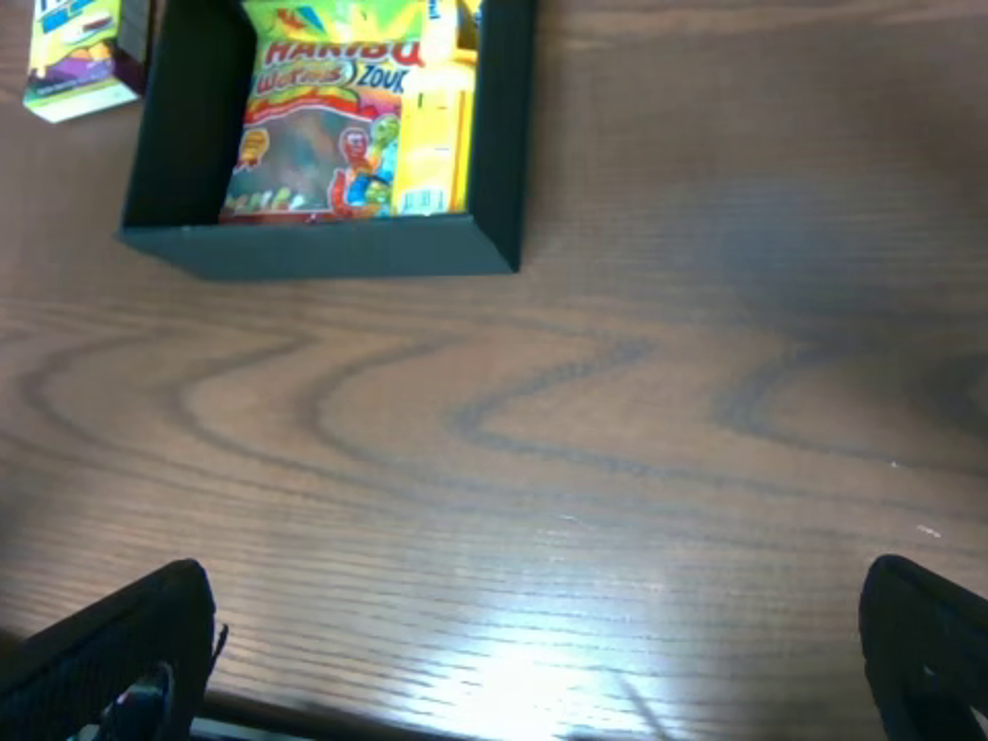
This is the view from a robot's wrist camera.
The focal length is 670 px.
If the gripper were to line up with the box seen at (453, 243), would it shift left or right?

Hmm, left.

Suppose you drive the end effector forward by 20 inches. Would you still come up short of the box seen at (453, 243)? Yes or no?

No.

